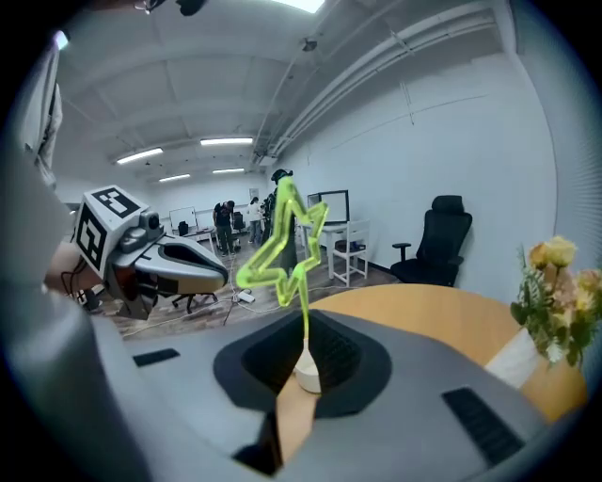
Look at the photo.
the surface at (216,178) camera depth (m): 5.02
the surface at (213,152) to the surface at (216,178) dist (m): 1.10
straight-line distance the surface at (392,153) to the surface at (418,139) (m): 0.39
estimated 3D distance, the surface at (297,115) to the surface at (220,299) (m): 4.26
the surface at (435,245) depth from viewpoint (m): 1.20
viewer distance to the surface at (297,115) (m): 2.92
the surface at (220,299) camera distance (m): 1.72
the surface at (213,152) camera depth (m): 4.18
